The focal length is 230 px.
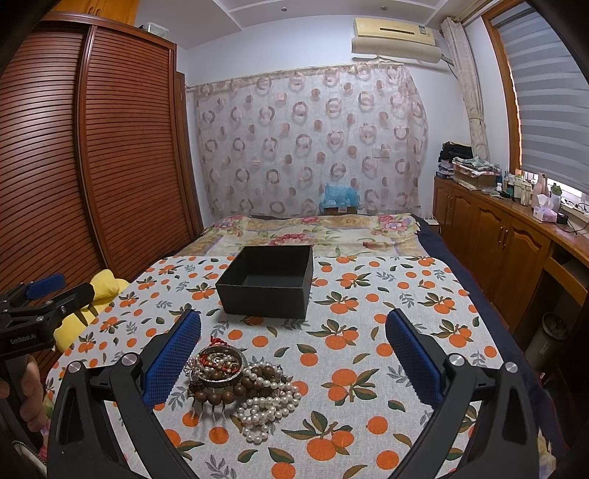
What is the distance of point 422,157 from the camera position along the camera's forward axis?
1831 millimetres

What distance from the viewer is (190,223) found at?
143.8 cm

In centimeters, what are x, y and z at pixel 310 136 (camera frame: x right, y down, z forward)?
(15.8, -105.6, 195.8)

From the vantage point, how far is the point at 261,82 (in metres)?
1.767

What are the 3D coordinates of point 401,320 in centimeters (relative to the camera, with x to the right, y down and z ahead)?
(4.8, 3.2, 9.0)

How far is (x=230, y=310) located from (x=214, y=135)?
2.255 metres

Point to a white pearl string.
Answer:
(269, 409)

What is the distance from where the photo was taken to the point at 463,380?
0.157 ft

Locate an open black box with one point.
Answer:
[269,282]

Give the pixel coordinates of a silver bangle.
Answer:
(221,369)

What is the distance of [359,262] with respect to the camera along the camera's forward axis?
0.434m

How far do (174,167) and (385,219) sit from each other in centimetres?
141.5

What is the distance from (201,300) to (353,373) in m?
0.279

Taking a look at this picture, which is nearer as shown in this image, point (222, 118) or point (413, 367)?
point (413, 367)

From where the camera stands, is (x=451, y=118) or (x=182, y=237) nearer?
(x=182, y=237)

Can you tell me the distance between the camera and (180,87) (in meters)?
1.701

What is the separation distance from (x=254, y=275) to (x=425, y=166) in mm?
2166

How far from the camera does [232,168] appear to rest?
2.178 meters

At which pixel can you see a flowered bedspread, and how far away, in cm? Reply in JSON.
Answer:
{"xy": [313, 232], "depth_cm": 137.0}

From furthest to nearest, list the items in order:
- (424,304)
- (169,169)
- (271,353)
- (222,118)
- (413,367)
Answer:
(222,118)
(169,169)
(424,304)
(271,353)
(413,367)

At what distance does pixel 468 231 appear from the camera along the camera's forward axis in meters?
1.339

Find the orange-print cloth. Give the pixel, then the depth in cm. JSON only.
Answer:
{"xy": [368, 332], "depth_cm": 27.6}
